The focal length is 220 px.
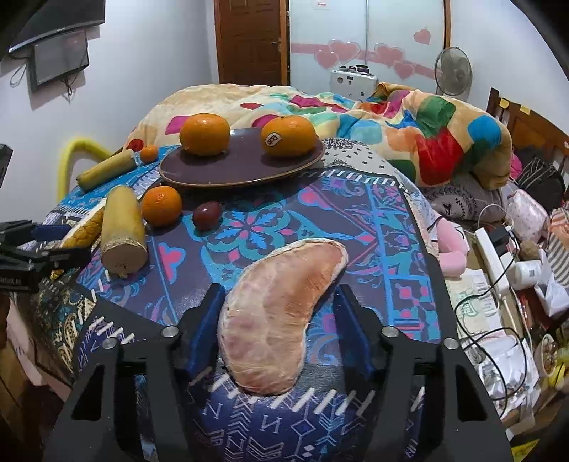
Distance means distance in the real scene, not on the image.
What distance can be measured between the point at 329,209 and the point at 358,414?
0.15m

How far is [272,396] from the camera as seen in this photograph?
0.08 m

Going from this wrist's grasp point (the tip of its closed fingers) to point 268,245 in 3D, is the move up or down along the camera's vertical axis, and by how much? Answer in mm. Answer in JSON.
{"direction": "up", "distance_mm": 30}

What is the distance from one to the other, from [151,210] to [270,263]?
11.3 centimetres

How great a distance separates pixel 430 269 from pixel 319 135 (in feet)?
1.36

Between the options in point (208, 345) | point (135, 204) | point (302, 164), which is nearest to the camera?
point (208, 345)

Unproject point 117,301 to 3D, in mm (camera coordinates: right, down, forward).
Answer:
(-107, 43, 113)

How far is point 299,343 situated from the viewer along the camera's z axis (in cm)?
9.3

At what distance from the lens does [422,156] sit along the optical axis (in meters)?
0.42

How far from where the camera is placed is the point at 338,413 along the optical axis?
0.07 m

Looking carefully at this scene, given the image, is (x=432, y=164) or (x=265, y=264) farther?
(x=432, y=164)

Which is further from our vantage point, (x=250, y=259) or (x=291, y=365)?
(x=250, y=259)

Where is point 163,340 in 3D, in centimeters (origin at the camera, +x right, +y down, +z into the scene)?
(-4.0, 3.7, 6.4)

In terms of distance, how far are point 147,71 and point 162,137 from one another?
1.39 metres

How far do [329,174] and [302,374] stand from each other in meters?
0.19

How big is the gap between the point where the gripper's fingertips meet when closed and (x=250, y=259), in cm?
3.3

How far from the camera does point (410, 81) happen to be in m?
1.35

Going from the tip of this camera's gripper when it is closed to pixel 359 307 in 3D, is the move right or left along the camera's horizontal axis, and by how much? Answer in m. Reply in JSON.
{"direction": "right", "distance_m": 0.035}

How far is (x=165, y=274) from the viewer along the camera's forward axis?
132mm

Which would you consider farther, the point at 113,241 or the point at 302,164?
the point at 302,164

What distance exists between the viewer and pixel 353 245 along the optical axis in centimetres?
15.1

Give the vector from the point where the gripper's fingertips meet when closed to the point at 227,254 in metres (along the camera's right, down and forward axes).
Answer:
(-0.036, -0.024, 0.018)

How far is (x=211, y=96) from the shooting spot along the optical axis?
2.215 feet

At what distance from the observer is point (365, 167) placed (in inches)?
9.21

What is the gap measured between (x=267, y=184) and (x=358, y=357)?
172 millimetres

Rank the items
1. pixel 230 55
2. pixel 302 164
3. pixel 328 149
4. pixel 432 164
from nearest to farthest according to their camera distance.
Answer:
pixel 302 164
pixel 328 149
pixel 432 164
pixel 230 55

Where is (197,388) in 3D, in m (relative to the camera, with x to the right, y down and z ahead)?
(-0.038, 0.073, 0.081)
